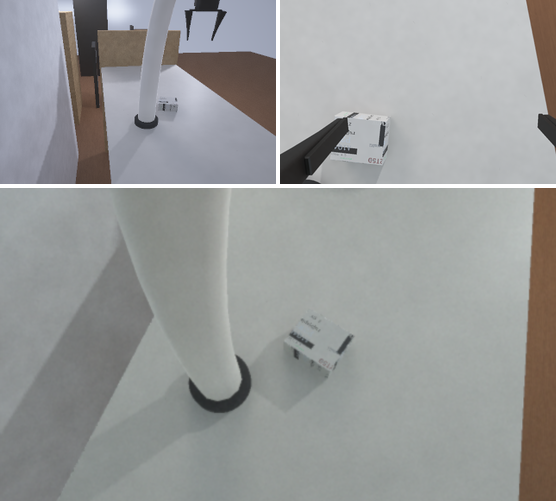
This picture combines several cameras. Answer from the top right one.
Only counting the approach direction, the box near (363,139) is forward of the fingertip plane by 22.4 cm.
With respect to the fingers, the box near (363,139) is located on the left.
